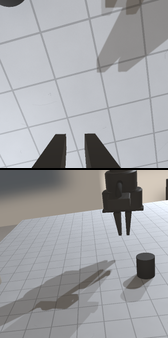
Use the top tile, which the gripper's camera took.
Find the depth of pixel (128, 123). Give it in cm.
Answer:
17.4 centimeters.
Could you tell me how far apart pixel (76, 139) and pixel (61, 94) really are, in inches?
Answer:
2.3 inches.
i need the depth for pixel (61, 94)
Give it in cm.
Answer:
15.8 centimeters.
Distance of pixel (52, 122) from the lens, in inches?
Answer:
6.6 inches.
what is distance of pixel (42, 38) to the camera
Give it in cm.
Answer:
14.0 centimeters.
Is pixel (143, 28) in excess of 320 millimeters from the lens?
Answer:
No.
